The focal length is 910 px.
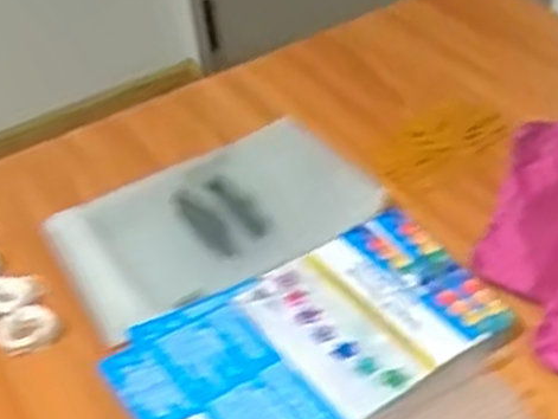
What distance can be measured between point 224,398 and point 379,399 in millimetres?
80

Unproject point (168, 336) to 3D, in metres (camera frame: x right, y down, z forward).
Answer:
(-0.061, 0.070, 0.503)

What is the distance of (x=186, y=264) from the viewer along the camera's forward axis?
57.2 cm

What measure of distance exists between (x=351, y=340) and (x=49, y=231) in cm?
21.4

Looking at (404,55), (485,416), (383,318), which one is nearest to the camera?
(485,416)

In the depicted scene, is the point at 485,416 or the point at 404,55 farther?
the point at 404,55

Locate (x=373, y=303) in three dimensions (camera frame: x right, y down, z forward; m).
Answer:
(0.053, 0.053, 0.507)

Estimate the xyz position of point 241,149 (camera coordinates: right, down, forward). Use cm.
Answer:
(-2.6, -4.2, 64.1)

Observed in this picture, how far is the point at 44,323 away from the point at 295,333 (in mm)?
148

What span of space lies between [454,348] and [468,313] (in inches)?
1.04

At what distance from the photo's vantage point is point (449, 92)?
754mm

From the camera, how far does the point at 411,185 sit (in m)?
0.615

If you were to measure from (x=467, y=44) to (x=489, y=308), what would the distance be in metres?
0.312

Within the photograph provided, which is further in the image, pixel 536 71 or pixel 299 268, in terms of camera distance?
pixel 536 71

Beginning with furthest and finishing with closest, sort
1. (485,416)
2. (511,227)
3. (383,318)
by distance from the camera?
(511,227) → (383,318) → (485,416)

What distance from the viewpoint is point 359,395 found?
0.465 meters

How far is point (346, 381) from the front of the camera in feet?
1.549

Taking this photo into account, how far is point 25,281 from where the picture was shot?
56.3 centimetres

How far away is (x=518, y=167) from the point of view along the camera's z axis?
1.969ft

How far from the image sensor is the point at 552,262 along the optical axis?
542 mm

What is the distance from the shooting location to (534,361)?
47.9 centimetres

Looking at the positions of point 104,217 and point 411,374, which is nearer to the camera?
point 411,374

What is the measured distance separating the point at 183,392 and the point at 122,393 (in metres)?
0.031
